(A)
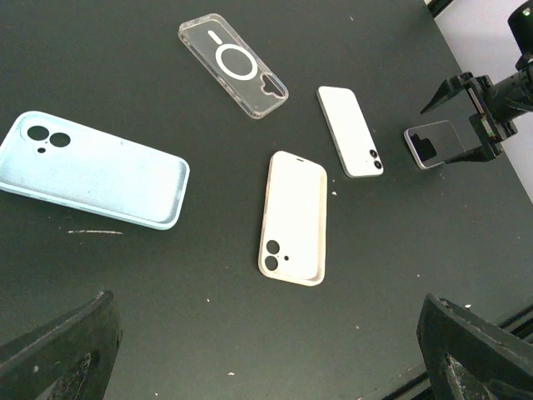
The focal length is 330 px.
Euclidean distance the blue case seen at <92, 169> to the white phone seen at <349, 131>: 34 cm
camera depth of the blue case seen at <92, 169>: 29 cm
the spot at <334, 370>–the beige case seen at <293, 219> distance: 16 cm
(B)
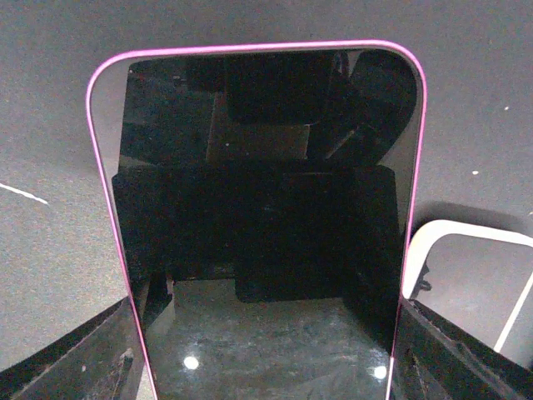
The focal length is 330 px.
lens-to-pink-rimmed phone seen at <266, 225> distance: 8 cm
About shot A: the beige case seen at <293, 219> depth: 37 cm
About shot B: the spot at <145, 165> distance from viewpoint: 7 cm
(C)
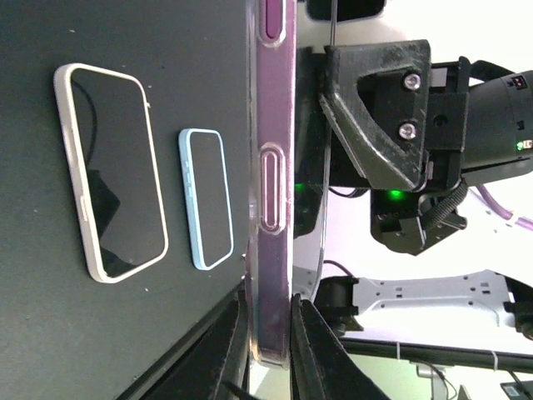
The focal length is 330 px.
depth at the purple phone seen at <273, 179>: 8 cm
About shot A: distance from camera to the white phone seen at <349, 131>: 47 cm
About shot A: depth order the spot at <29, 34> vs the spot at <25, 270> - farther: the spot at <29, 34>
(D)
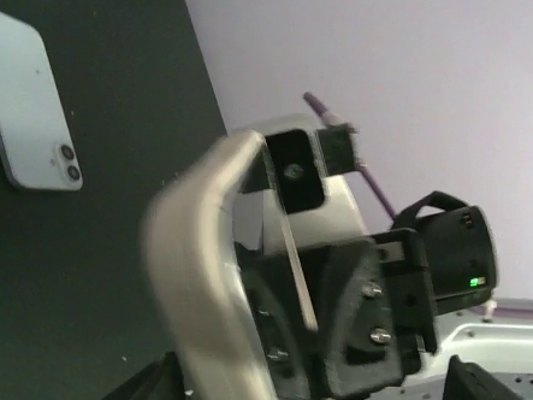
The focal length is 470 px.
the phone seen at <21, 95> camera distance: 39 cm
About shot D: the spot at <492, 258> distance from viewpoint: 29 cm
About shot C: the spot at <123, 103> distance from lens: 25 cm
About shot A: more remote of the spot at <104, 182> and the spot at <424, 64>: the spot at <424, 64>
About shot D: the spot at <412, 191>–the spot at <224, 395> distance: 75 cm
